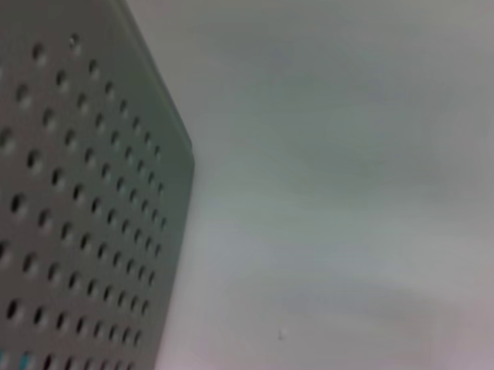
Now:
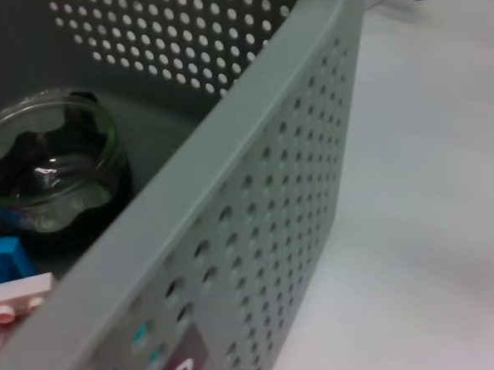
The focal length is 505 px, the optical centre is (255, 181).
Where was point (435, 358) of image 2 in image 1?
[323, 292]
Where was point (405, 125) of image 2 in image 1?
[260, 13]
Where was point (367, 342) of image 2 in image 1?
[254, 294]
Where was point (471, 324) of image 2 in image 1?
[356, 243]
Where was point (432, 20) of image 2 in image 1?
out of view
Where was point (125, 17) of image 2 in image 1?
out of view
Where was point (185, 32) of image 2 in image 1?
out of view
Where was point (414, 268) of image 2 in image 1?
[291, 195]
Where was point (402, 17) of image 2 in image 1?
out of view
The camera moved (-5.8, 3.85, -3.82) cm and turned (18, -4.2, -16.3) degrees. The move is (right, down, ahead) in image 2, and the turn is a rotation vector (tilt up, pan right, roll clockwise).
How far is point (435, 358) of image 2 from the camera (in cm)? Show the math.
Match in image 1: (323, 292)
Lens distortion: small
Without the rotation = (323, 292) rotated by (-18, 4.2, 16.3) degrees = (309, 501)
Disparity in y = 501 - 358 = 143 px
Pixels from centre = 501 - 181 = 320 px
Depth = (focal length · move down - pixels from centre · move ahead) / disparity = (505 · 3.85 - 320 · (-3.82)) / 143 = (1944.25 - (-1222.4)) / 143 = 3166.65 / 143 = 22.1 cm
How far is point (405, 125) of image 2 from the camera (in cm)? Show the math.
Match in image 1: (260, 13)
Lens distortion: small
Without the rotation = (260, 13) rotated by (-18, 4.2, 16.3) degrees = (319, 188)
Disparity in x = 319 - 405 = -86 px
Pixels from centre = 319 - 255 = 64 px
Depth = (focal length · move right - pixels from centre · move ahead) / disparity = (505 · (-5.8) - 64 · (-3.82)) / (-86) = (-2929 - (-244.48)) / (-86) = -2684.52 / (-86) = 31.2 cm
